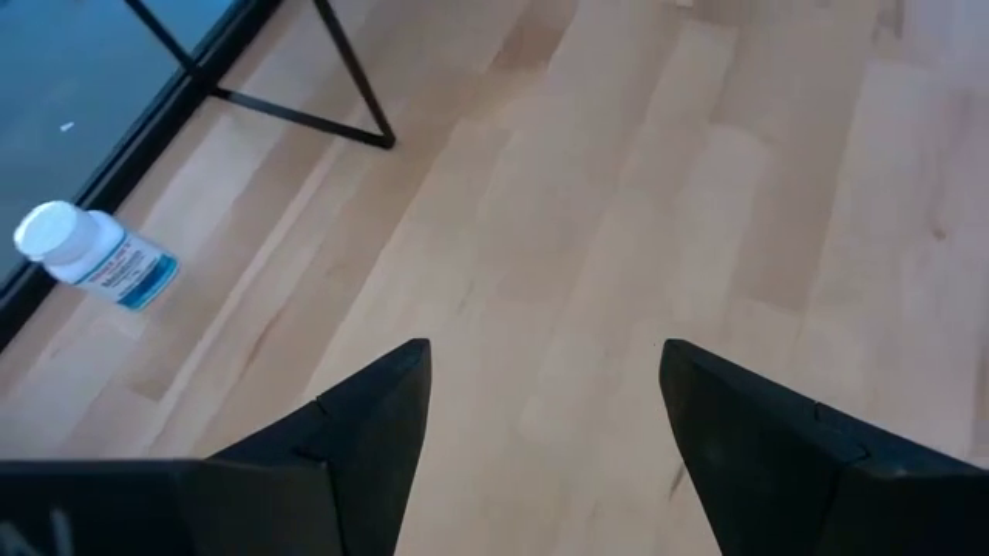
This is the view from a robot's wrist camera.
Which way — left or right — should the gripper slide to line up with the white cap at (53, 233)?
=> left
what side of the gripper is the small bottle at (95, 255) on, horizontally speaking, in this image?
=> left
